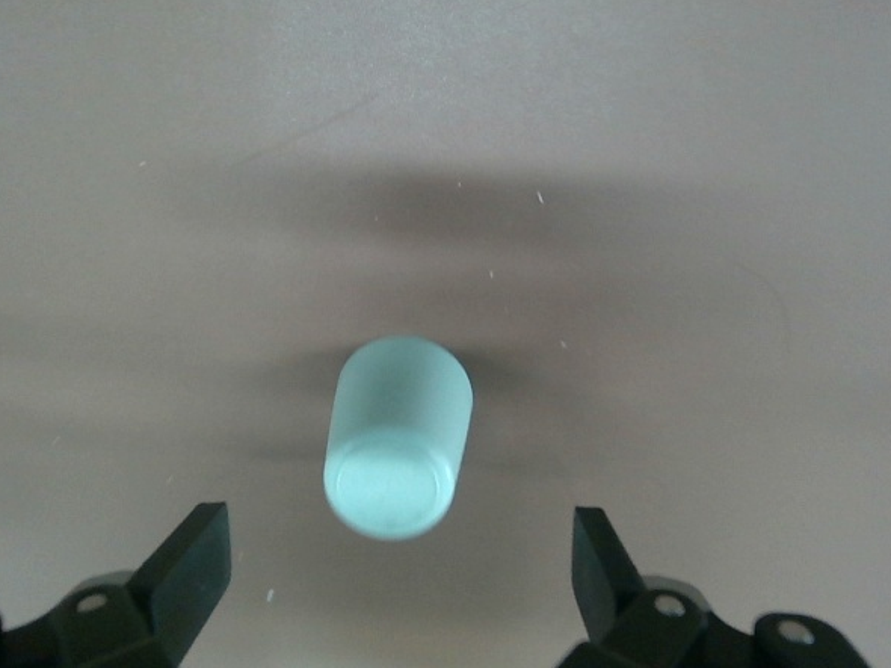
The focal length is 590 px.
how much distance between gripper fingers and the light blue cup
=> The gap is 0.109 m.
